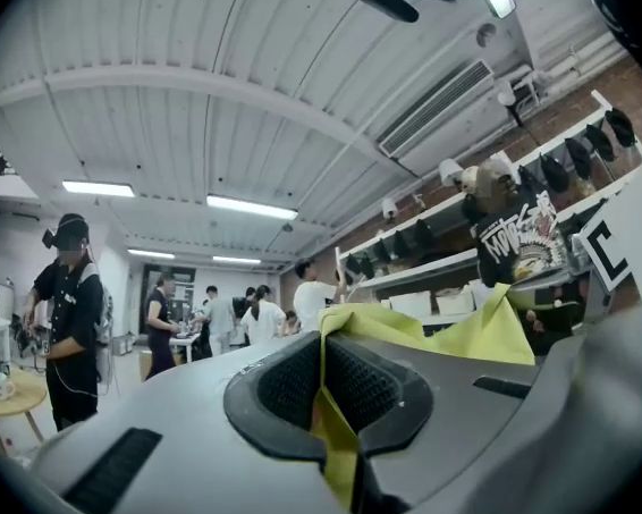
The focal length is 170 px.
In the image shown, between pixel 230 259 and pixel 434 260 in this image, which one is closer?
pixel 434 260

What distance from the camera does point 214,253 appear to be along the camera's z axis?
158.25 inches

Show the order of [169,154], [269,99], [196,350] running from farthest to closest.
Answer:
[196,350], [169,154], [269,99]

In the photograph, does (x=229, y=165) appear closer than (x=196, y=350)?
Yes

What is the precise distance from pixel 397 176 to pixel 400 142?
940 millimetres

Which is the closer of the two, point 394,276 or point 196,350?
point 394,276

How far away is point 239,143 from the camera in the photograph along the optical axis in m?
1.529

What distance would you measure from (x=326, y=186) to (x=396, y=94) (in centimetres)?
153.5

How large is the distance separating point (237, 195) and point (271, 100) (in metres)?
1.610

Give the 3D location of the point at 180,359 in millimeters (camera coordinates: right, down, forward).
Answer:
(-2131, 1604, 1995)

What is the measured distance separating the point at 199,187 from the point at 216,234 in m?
1.615

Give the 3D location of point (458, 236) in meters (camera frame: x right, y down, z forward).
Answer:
(1.420, -0.194, 1.494)

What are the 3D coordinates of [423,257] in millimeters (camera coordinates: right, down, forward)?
(865, 7, 1332)

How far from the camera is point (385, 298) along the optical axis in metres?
2.327

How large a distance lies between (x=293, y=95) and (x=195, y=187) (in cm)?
182.7

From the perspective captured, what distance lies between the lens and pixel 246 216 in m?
2.810

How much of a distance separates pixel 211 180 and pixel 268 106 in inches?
55.79

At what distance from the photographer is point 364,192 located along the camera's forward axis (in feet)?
8.485

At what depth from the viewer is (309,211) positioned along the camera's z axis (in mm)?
2994

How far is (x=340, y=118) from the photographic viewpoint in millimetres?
1393

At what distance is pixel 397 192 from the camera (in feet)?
6.902

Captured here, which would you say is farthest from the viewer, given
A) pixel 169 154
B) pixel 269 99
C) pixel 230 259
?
pixel 230 259

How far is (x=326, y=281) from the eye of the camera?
368.9cm
